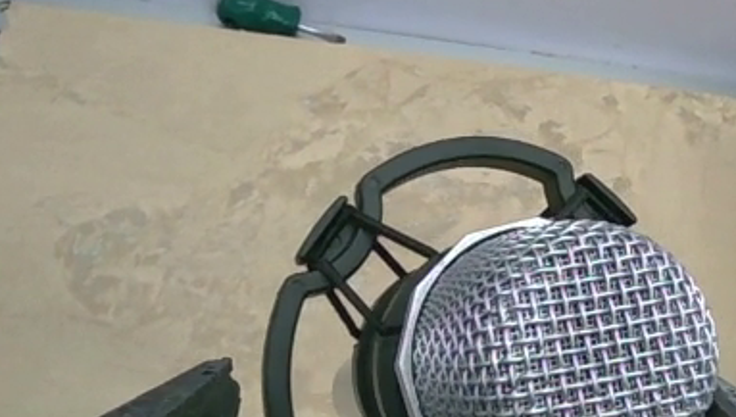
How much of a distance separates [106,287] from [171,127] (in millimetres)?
124

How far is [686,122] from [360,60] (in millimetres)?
267

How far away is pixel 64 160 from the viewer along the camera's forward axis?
22.08 inches

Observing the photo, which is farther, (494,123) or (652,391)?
(494,123)

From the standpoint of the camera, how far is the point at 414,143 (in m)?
0.601

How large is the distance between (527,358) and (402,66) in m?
0.538

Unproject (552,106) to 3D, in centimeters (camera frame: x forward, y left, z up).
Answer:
(63.8, -14.5, 8.0)

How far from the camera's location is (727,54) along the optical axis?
0.677 metres

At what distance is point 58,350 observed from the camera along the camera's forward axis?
49.1 centimetres

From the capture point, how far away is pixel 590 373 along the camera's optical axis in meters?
0.118

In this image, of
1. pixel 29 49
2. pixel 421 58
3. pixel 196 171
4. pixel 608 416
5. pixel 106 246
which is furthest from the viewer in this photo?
pixel 421 58

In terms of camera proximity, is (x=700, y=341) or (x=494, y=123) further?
(x=494, y=123)

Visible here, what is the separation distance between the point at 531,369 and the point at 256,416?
15.10 inches

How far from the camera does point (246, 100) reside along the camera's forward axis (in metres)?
0.605

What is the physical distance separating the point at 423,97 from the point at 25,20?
280mm

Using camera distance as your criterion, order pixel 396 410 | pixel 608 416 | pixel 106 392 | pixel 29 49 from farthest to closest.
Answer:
pixel 29 49
pixel 106 392
pixel 396 410
pixel 608 416

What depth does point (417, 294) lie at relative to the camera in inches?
5.47

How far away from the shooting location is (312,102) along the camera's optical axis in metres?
0.611

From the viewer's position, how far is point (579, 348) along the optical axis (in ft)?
0.390

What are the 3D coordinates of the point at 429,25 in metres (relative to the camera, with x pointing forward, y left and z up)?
(0.669, -0.052, 0.146)

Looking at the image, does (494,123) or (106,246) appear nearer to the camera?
(106,246)

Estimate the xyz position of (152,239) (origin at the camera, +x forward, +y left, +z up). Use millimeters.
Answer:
(536, 130, -20)
